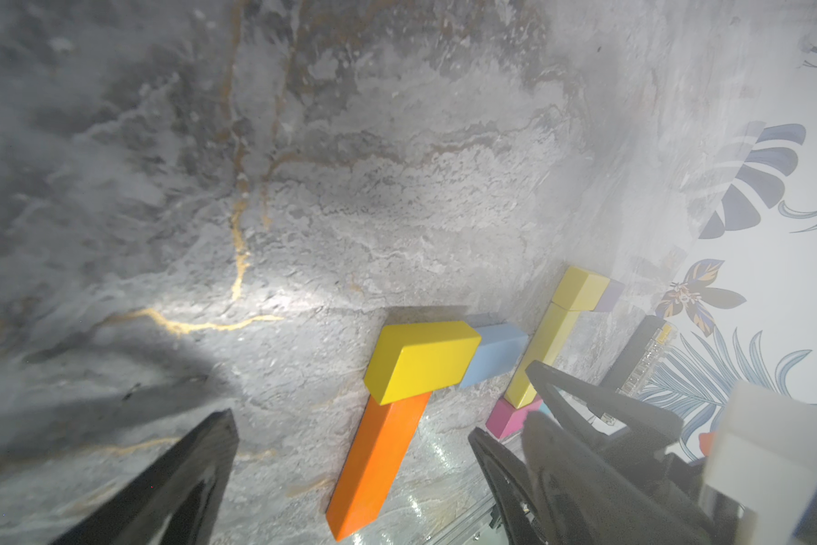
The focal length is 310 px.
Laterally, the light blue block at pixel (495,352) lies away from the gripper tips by 7 cm right.
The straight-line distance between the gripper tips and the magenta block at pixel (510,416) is 21 cm.
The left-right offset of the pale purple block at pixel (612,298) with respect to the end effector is 22 cm right.
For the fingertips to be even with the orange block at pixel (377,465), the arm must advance 3 cm.
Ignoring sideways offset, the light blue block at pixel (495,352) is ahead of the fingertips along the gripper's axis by 8 cm.
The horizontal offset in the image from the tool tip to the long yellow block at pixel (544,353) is 13 cm right.
